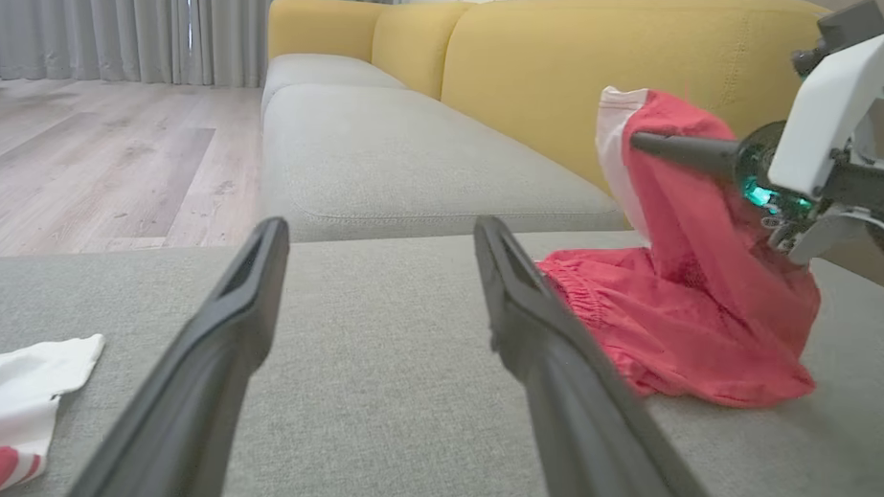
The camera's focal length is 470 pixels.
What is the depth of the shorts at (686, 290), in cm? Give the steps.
Real size ≈ 20.6 cm
Endpoints: (595, 130), (753, 407)
Apparent size = √((753 − 595)² + (407 − 130)²) = 319 px
Distance = focal length × real size / apparent size = 470 × 20.6 / 319 = 30.4 cm
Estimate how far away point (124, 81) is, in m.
3.314
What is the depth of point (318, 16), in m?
2.665
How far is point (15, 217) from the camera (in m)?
1.260
